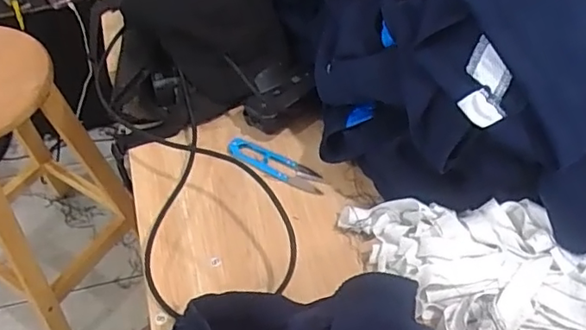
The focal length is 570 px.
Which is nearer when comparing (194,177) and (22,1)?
(194,177)

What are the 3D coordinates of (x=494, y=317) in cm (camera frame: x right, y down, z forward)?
(17.5, 13.2, 49.6)

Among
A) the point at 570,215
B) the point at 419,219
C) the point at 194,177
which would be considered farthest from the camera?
the point at 194,177

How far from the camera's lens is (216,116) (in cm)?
67.1

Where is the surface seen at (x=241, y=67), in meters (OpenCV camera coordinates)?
(-0.058, -0.109, 0.634)

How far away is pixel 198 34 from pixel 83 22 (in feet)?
2.586

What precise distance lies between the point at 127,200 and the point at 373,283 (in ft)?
2.509

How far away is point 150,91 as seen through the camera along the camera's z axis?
672mm

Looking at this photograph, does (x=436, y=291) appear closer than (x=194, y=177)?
Yes

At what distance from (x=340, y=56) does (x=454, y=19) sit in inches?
5.16

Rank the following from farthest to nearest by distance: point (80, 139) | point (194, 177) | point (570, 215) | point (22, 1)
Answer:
point (22, 1) > point (80, 139) > point (194, 177) > point (570, 215)

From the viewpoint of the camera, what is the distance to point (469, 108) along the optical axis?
46.1 centimetres

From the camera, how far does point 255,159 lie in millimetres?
640

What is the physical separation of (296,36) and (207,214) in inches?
9.28

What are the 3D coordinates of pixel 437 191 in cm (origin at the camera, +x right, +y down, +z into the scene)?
(14.4, 2.6, 56.4)

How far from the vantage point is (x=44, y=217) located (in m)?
1.441

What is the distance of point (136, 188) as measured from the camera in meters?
0.606

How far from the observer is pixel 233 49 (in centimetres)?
63.7

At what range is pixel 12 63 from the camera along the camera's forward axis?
89.3cm

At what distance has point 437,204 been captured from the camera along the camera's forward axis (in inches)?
21.90

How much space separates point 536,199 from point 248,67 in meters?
0.328

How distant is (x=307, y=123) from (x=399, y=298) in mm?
271
